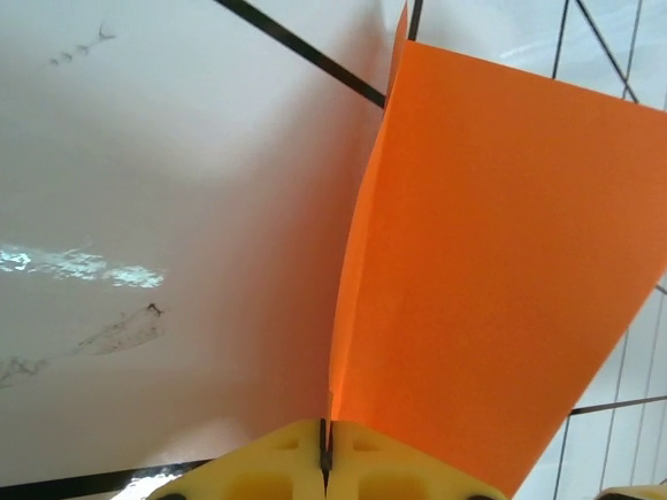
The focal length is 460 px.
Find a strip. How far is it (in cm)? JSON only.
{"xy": [361, 85], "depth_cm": 12.2}
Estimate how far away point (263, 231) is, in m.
0.106
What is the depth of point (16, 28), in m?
0.070
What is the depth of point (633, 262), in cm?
9.4
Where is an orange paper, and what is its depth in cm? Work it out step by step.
Position in the image: (522, 218)
Edge pixels: (351, 231), (631, 317)
Size in the image = √((631 - 351)² + (317 - 231)²) = 293 px
True size ≈ 6.3 cm
Depth = focal length × true size / size in the image = 460 × 6.3 / 293 = 9.9 cm
